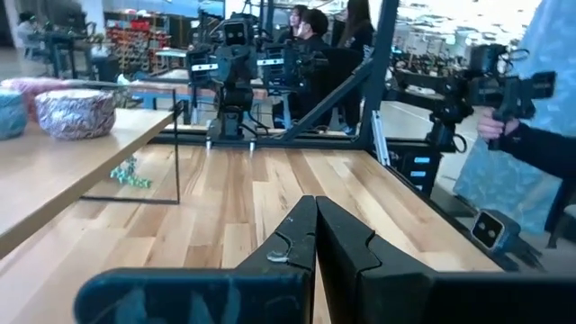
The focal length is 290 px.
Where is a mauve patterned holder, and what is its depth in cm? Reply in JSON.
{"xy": [76, 115], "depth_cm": 27.6}
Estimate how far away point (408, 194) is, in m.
0.58
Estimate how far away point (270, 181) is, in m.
0.59
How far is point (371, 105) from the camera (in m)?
0.78
